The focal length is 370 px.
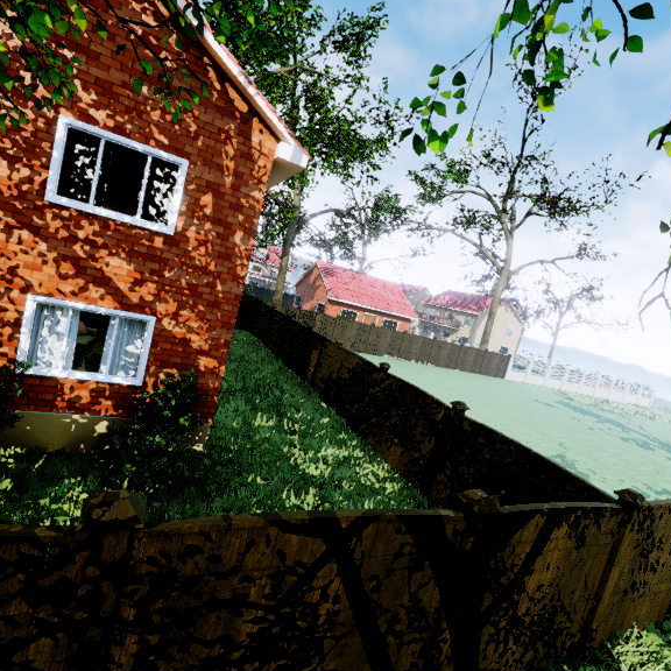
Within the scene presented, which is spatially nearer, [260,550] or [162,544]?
[162,544]

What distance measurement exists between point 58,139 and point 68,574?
6614 mm

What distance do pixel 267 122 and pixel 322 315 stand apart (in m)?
21.2

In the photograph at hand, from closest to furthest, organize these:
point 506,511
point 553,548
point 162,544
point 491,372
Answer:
point 162,544 → point 506,511 → point 553,548 → point 491,372

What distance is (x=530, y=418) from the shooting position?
21.6 metres

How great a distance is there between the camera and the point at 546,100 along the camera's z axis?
2.51m

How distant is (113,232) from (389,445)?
8081 mm

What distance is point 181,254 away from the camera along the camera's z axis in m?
7.16

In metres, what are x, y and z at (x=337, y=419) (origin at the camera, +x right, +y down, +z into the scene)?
(0.06, 2.89, 12.81)

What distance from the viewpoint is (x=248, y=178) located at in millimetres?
7373

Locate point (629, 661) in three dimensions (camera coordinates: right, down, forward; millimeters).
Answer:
(4311, 4771, 5584)

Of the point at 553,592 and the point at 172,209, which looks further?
the point at 172,209

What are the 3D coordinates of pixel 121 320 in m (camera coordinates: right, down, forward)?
(-4.10, -0.28, 7.12)

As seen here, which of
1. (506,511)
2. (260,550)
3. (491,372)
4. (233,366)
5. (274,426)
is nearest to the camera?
(260,550)

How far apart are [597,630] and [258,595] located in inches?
213

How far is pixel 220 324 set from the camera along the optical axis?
775cm

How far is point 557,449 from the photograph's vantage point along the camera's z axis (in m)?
16.6

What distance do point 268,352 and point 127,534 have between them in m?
17.5

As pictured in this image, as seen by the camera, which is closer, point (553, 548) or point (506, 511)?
point (506, 511)

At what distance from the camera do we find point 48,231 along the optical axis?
625 centimetres

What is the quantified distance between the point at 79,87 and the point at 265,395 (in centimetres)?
911

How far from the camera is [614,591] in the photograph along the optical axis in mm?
5603

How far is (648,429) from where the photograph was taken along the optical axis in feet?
98.6
